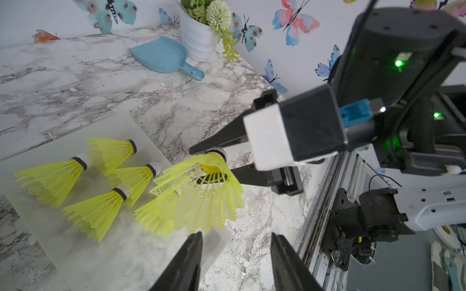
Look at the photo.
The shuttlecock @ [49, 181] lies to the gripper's left.
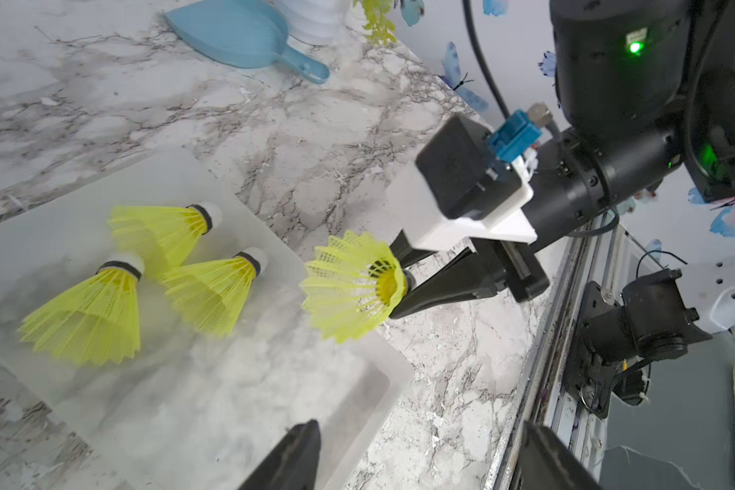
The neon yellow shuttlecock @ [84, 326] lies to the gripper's left.
